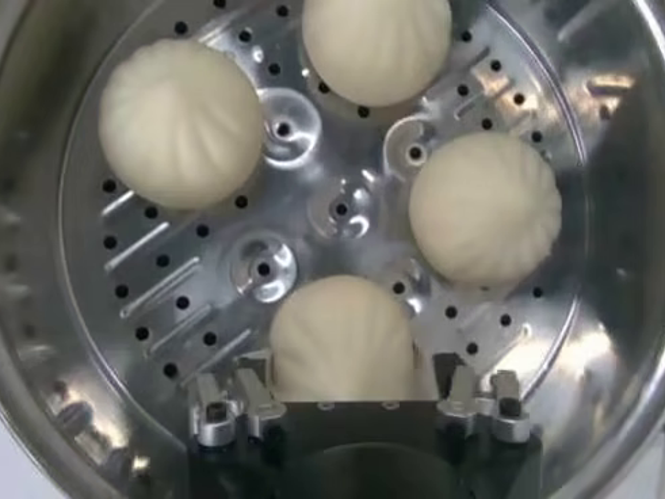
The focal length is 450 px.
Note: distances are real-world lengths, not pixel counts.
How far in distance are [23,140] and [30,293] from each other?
65 mm

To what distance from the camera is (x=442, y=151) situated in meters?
0.216

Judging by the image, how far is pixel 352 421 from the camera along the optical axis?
0.502 feet

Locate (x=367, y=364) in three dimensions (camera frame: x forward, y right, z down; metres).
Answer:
(0.215, 0.017, 0.055)

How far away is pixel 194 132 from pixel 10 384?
0.116 meters

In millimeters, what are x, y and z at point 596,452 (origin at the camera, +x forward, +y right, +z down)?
(176, 105, 81)

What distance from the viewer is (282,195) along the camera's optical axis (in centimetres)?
23.0

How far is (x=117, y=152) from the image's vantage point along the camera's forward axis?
19.3 cm

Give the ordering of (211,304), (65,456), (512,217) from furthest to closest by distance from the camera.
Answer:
(211,304), (512,217), (65,456)

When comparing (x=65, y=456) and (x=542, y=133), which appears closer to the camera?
(x=65, y=456)

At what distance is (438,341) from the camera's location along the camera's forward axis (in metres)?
0.236

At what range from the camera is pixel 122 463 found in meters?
0.170

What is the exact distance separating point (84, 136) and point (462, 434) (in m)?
0.215

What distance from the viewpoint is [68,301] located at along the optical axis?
20.9 centimetres

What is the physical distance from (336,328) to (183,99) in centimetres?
12.6

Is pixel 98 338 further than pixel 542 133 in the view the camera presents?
No

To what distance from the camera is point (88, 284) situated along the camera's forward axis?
0.708 feet

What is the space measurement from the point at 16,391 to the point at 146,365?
0.070 metres

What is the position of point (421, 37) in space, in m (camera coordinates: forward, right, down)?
(0.202, 0.040, -0.095)

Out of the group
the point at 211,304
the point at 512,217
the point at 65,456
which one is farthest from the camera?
the point at 211,304

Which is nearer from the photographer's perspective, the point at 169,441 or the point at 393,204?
the point at 169,441

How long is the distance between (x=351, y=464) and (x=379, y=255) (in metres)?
0.120

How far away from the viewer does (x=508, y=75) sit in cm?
23.9
